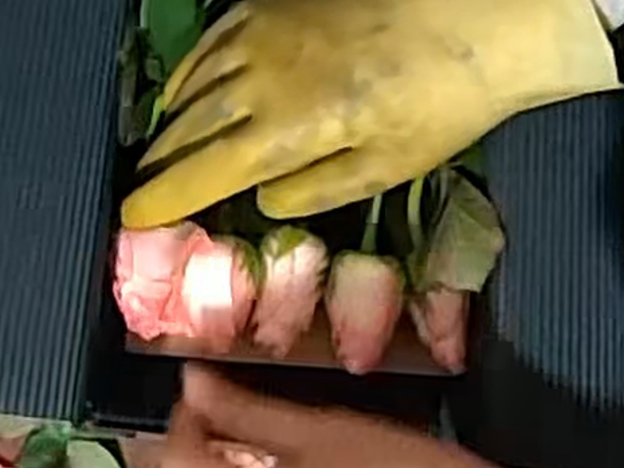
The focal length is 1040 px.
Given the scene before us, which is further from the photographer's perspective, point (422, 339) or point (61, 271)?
point (422, 339)

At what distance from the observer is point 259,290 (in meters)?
0.41

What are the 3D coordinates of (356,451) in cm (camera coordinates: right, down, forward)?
(1.4, 7.3, 36.1)

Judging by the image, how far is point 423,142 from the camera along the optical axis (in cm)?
39.6

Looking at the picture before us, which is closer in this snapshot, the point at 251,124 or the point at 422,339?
the point at 251,124

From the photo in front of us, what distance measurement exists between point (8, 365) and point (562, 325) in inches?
8.14

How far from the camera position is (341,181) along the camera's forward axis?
1.370 ft

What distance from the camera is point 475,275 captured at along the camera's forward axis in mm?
408

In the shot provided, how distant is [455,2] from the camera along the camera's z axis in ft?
1.25

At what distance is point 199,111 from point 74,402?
4.77 inches

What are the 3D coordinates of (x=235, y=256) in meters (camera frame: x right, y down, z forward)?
(-0.031, 0.009, 0.415)

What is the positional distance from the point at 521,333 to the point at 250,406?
10.7cm

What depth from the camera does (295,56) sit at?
0.39 meters

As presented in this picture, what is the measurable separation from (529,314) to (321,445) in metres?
0.10

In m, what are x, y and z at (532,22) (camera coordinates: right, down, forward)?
(0.078, -0.076, 0.378)

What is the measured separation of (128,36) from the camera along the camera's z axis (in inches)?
15.99

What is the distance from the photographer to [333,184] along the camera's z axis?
0.42 meters

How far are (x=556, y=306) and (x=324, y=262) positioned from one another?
0.09 m

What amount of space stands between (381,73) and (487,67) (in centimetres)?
3.8

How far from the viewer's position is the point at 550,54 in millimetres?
384
